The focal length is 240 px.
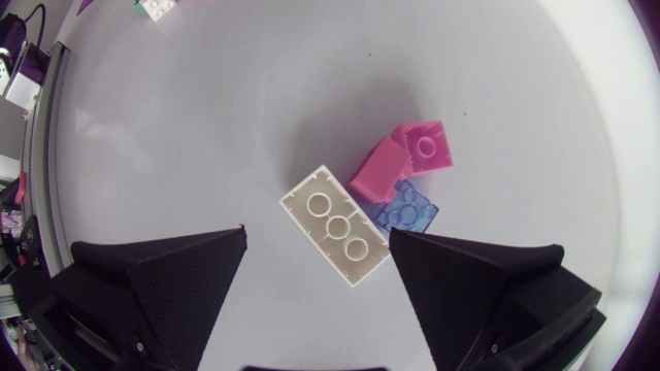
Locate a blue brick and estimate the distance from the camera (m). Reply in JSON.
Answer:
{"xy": [406, 206], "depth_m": 0.131}

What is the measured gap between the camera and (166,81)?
6.10 inches

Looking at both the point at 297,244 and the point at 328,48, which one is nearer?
the point at 297,244

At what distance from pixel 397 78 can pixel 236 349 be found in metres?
0.237

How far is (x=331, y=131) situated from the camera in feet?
0.504

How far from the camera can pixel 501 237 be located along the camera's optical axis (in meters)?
0.148

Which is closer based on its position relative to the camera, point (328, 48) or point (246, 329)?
point (246, 329)

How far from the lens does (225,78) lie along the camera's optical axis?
15.7 cm

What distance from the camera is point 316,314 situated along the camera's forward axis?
0.135m

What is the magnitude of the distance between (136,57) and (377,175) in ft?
0.813

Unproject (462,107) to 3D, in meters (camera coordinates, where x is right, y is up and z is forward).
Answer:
(0.116, 0.054, 0.163)

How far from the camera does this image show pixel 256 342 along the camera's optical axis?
0.424ft

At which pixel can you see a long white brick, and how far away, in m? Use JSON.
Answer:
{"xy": [337, 224], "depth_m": 0.126}

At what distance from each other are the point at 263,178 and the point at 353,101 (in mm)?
81

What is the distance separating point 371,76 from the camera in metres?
0.162

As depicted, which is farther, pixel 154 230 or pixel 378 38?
pixel 378 38

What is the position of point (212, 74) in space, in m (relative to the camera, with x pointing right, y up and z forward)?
(-0.084, 0.077, 0.157)

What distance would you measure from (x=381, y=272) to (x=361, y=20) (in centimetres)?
20.1

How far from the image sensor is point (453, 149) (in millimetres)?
156
